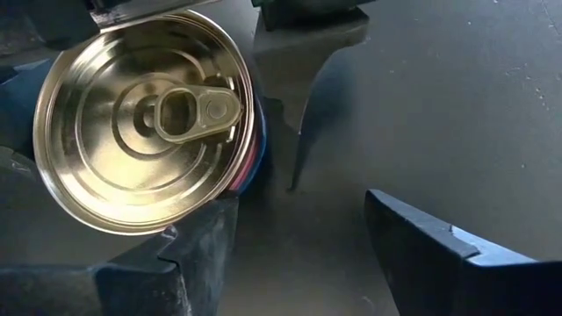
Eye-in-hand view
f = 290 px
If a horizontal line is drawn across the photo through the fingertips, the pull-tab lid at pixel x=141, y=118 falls above it.
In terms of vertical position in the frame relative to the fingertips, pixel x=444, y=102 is further up.
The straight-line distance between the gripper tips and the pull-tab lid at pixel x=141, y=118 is 3.0 in.
